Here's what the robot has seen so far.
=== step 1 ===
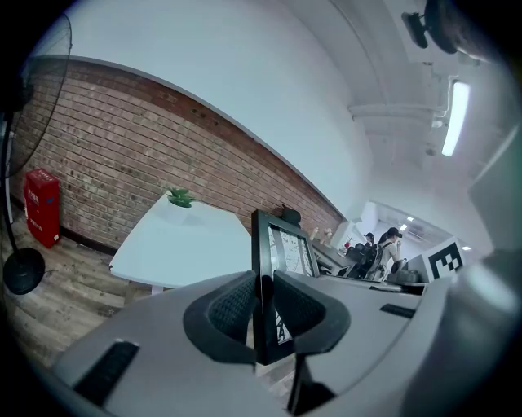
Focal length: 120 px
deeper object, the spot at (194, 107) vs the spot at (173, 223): The spot at (194, 107)
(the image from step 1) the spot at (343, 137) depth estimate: 1.433 metres
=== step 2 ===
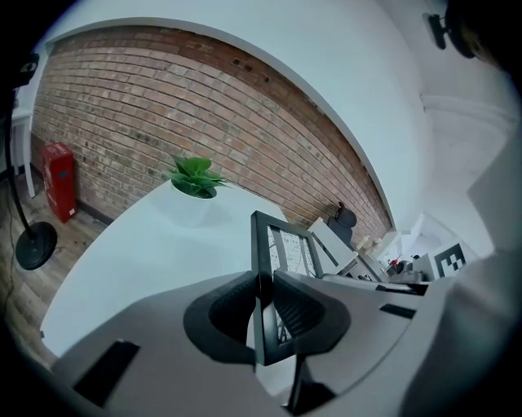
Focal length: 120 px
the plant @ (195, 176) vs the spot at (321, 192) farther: The spot at (321, 192)
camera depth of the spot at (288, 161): 0.754 metres
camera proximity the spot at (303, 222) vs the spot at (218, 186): The spot at (218, 186)
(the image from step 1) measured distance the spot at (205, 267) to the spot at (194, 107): 1.053 metres
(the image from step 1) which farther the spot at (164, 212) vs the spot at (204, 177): The spot at (204, 177)
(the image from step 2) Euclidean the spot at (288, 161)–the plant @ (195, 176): 0.662 metres
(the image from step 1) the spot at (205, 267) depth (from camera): 0.355 metres
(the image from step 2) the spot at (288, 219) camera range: 0.986 metres
